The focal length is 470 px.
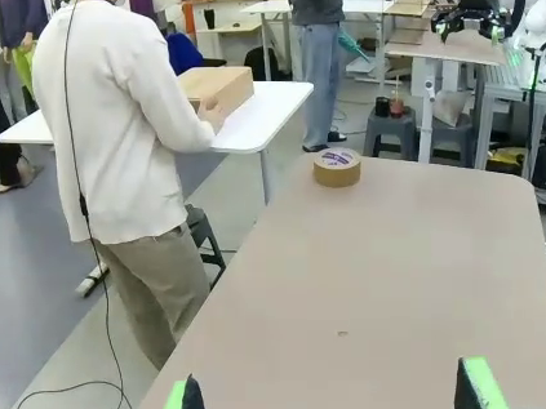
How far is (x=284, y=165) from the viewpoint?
3.069 metres

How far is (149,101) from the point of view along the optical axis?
3.219ft

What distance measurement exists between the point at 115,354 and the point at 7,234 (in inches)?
54.58

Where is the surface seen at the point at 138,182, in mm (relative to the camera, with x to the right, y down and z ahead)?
(-314, -54, 1068)

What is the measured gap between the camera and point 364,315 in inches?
28.47

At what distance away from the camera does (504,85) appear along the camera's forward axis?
213.2cm

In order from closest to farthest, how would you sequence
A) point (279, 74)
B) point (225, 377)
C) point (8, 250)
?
point (225, 377) < point (8, 250) < point (279, 74)

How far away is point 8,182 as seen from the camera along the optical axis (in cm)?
303.0

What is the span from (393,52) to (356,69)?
2.397m

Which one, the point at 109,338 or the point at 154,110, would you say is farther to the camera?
the point at 109,338

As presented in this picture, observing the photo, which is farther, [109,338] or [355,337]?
[109,338]

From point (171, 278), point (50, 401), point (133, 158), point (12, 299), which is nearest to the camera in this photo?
point (133, 158)

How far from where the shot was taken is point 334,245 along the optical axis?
0.881m

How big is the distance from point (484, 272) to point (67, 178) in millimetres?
961

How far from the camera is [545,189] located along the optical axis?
2493 mm

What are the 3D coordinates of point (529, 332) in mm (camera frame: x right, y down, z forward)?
(413, 199, 652)

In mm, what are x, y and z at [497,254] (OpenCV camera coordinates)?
(428, 91, 818)

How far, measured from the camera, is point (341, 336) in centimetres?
69.4

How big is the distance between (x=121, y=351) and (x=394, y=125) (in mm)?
1800

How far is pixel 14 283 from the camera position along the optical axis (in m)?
2.211

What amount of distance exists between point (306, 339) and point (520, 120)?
259.4 cm

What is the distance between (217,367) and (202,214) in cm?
120.9

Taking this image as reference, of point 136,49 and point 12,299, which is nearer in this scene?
point 136,49
